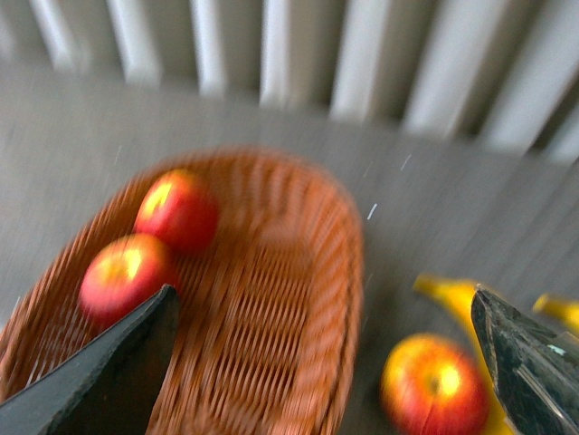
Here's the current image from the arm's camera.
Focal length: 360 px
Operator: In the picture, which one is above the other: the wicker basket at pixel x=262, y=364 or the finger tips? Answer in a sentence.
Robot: The finger tips appear above the wicker basket at pixel x=262, y=364 in the picture.
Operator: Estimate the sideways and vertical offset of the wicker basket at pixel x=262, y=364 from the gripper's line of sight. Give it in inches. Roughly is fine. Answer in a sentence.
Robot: Aligning the claw with the wicker basket in the tool frame takes 1 inch to the left and 7 inches down.
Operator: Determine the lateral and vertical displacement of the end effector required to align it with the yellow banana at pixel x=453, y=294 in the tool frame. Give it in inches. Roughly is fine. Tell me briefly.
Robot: Shift 6 inches to the right and 6 inches down.
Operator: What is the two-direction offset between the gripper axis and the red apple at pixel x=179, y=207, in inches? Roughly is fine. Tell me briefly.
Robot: Go 4 inches to the left and 3 inches down.
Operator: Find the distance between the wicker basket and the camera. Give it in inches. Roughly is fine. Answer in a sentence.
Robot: In this image, the depth of the wicker basket is roughly 11 inches.
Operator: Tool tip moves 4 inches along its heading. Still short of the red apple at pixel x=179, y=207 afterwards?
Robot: yes
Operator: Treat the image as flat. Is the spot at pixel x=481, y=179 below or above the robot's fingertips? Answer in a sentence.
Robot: In the image, the spot at pixel x=481, y=179 is above the robot's fingertips.
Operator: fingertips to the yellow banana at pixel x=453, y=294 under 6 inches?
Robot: no
